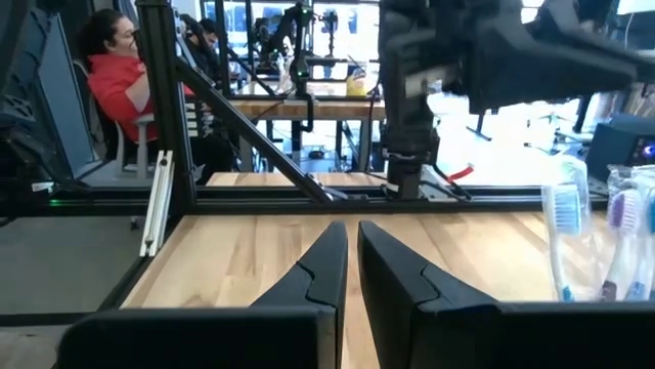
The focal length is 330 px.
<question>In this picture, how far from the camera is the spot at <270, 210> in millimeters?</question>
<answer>526 millimeters.</answer>
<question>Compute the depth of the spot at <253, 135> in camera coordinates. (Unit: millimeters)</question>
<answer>482 millimeters.</answer>
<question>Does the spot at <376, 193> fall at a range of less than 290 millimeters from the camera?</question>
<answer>No.</answer>
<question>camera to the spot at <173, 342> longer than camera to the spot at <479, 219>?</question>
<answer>No.</answer>
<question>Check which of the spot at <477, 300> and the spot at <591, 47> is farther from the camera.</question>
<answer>The spot at <591, 47>.</answer>
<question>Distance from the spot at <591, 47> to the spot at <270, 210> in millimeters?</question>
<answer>433 millimeters.</answer>
